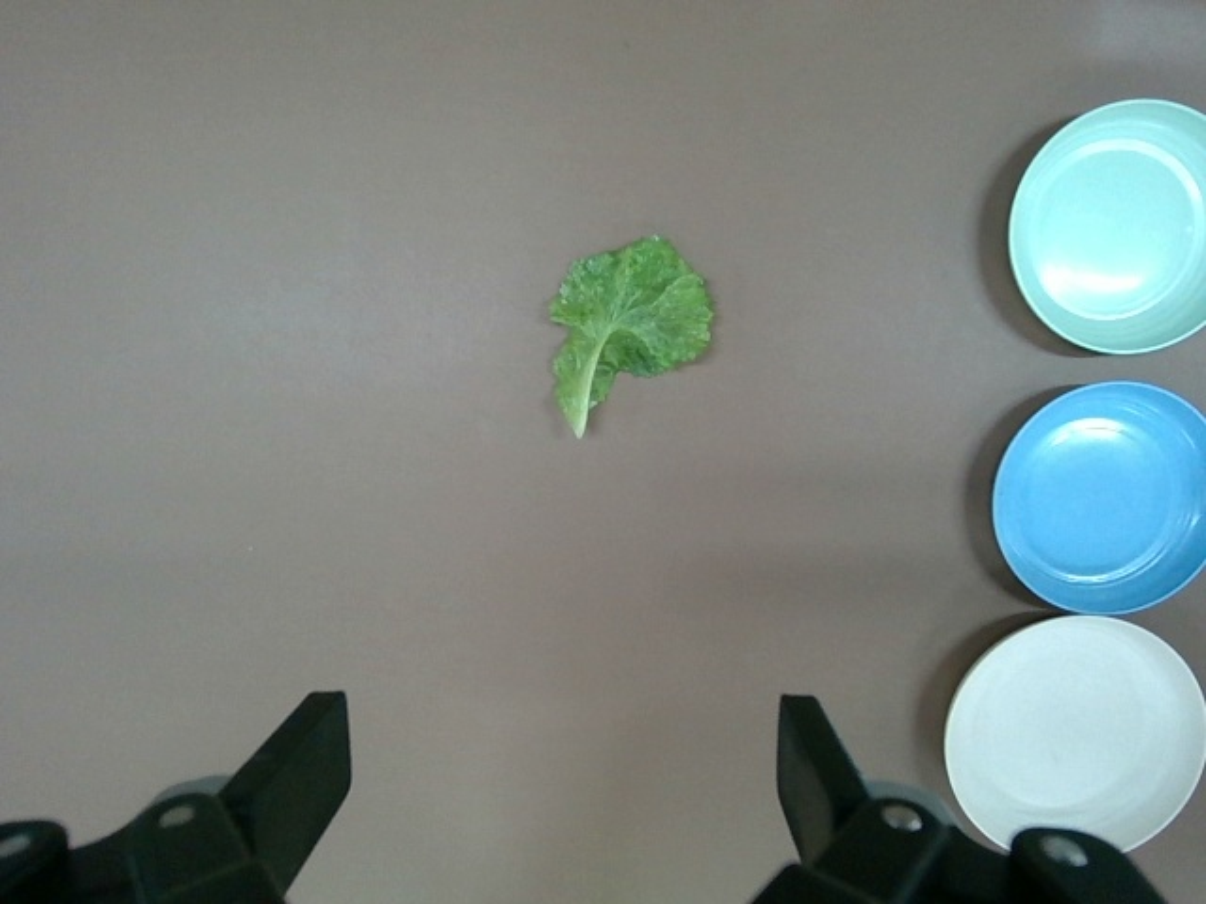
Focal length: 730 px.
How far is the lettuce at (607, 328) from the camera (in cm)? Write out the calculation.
True size ≈ 13.9 cm
Edges: (552, 366), (692, 271)
Size in pixels = √((692 − 552)² + (366 − 271)²) = 169 px
Distance from the camera = focal length × true size ÷ size in pixels = 730 × 13.9 ÷ 169 = 60.0 cm
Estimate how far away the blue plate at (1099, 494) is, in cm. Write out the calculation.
True size ≈ 19.4 cm
Edges: (1099, 385), (1099, 613)
Size in pixels = 613 − 385 = 228 px
Distance from the camera = focal length × true size ÷ size in pixels = 730 × 19.4 ÷ 228 = 62.1 cm
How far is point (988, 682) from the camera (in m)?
0.631
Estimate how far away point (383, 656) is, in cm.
63.8
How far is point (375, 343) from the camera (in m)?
0.611
